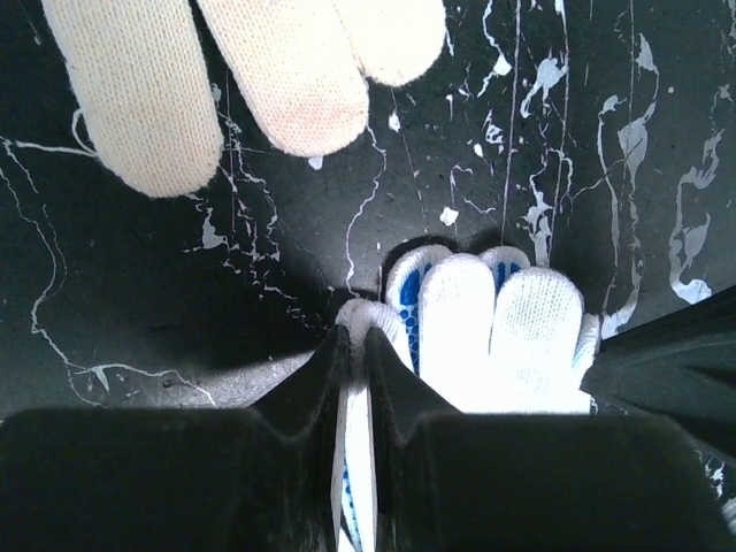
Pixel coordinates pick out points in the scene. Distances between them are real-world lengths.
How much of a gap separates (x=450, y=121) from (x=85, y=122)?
0.331 feet

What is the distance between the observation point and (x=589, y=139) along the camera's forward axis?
0.525 ft

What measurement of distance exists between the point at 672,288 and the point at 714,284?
2.8cm

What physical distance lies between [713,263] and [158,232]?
23.2cm

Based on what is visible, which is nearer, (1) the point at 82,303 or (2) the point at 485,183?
(1) the point at 82,303

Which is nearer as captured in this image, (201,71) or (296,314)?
(201,71)

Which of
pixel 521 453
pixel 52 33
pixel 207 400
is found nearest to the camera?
pixel 521 453

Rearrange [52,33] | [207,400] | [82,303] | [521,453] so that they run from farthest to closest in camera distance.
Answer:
[207,400]
[82,303]
[52,33]
[521,453]

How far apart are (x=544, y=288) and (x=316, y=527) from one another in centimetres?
11.4

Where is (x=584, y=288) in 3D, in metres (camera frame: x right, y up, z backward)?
(0.092, -0.003, -0.182)

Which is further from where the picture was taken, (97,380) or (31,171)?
(97,380)

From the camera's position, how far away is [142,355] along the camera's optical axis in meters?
0.13

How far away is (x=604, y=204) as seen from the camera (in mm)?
172

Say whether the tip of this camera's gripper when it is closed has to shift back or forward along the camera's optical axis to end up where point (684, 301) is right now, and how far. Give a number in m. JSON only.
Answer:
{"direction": "forward", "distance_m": 0.057}

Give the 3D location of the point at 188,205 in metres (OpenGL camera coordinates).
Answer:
(-0.047, 0.021, -0.124)

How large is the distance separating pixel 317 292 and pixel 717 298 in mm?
132

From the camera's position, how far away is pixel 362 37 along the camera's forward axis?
12.0 centimetres

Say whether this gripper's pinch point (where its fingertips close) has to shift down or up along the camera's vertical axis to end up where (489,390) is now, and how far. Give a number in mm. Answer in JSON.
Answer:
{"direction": "down", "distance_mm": 22}

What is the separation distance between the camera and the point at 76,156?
0.366 feet

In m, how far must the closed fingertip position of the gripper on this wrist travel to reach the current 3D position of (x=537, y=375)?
0.07

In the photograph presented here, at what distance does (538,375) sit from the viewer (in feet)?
0.53

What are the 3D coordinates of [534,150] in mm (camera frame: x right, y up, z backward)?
(60, 45, -154)

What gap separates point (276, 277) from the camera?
139 millimetres

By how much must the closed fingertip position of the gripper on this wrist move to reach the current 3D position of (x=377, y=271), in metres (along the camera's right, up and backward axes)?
(0.007, 0.021, 0.000)

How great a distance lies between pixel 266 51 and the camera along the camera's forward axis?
0.11 m

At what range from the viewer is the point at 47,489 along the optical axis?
0.101ft

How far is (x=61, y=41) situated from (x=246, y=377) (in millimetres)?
101
